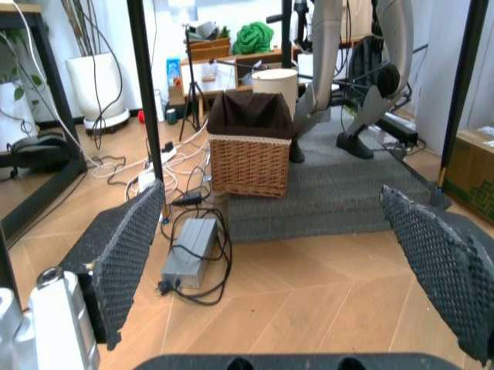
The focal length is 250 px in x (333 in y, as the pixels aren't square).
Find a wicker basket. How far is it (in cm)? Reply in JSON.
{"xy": [249, 165], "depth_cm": 94.4}
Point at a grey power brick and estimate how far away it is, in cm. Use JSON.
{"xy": [197, 234], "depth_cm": 97.7}
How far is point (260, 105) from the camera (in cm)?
125.8
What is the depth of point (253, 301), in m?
0.79
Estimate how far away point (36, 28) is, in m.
1.33
